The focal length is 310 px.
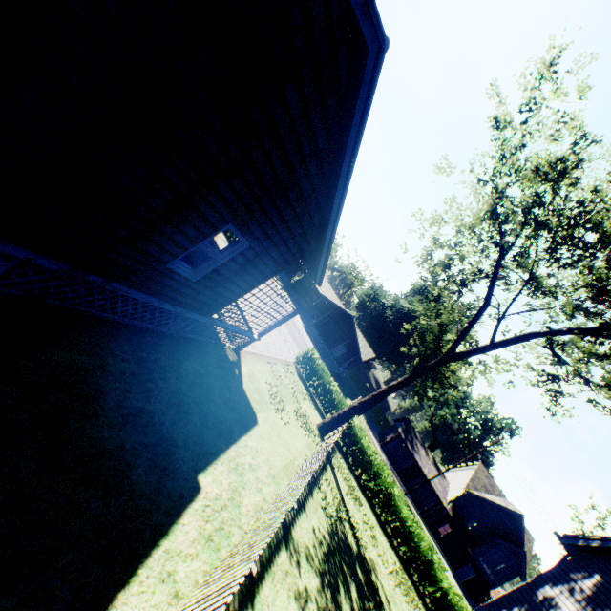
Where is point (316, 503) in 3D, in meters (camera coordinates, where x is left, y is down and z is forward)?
(-0.42, 7.53, 11.61)

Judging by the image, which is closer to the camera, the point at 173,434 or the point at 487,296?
the point at 173,434

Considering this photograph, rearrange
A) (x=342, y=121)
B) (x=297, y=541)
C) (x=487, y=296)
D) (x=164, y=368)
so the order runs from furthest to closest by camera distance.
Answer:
(x=487, y=296)
(x=297, y=541)
(x=164, y=368)
(x=342, y=121)

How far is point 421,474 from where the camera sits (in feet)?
139

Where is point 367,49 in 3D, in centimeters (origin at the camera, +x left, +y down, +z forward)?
(-80, -332, 396)

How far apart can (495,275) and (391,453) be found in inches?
1373

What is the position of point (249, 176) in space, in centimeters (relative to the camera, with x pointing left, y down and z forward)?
(98, -228, 538)

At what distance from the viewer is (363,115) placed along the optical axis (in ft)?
15.5

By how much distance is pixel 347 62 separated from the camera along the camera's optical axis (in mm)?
4500

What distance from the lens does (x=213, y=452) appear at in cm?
762

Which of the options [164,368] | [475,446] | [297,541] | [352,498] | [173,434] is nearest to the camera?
[173,434]

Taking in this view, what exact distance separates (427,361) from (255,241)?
3570cm

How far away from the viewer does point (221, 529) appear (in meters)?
6.35

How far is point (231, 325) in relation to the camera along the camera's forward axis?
10742 mm

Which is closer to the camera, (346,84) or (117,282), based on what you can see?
(346,84)

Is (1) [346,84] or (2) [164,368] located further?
(2) [164,368]

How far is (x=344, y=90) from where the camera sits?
487 cm

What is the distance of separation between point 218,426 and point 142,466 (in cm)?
306

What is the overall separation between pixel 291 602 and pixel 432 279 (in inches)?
586

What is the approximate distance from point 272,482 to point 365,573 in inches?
256

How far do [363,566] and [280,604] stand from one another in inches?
291

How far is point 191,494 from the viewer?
243 inches

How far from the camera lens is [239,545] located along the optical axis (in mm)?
6098
